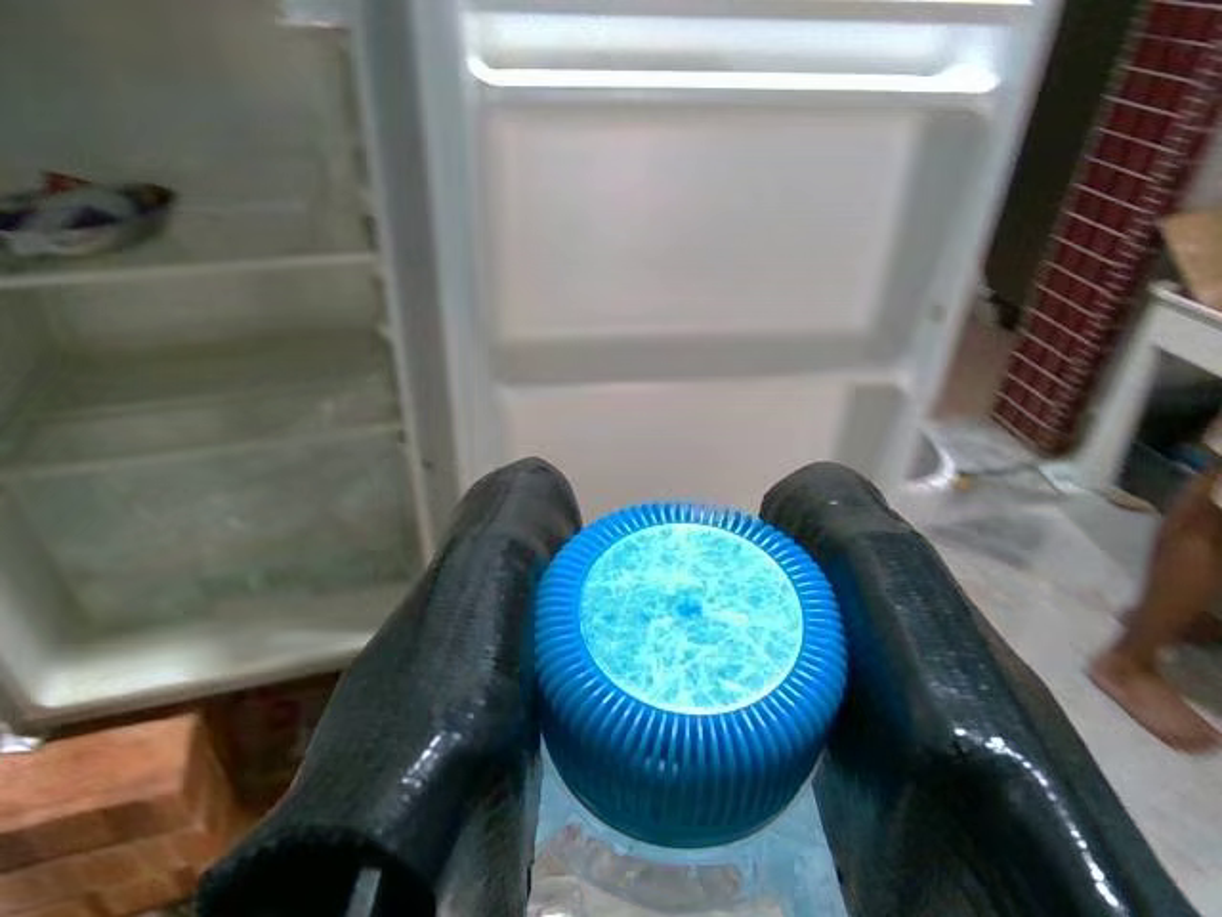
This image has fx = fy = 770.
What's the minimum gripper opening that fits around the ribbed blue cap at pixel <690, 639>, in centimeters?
~2.7 cm
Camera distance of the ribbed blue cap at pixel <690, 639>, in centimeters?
~6.8 cm
